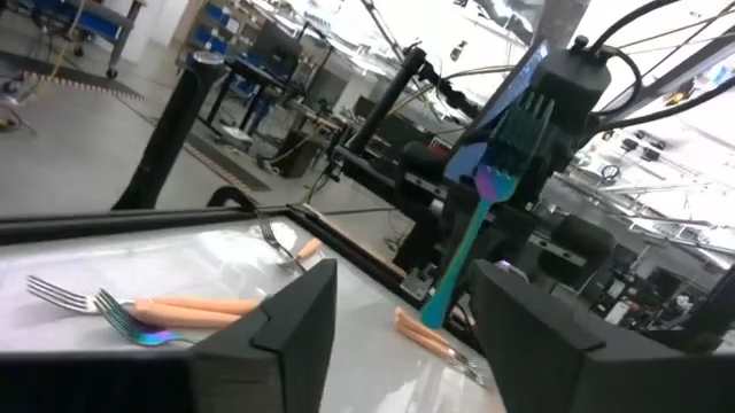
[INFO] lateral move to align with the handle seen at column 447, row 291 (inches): right: 1.7
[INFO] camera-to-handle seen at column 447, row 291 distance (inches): 10.5
